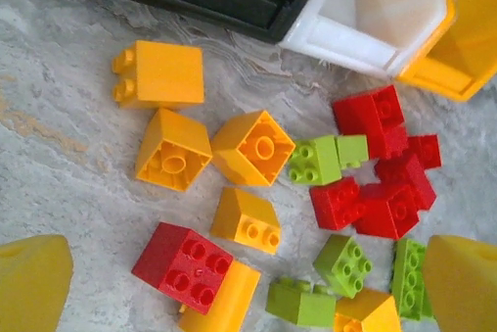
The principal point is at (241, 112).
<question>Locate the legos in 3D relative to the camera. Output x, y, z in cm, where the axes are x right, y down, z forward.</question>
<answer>[0.8, 2.2, 21.8]</answer>
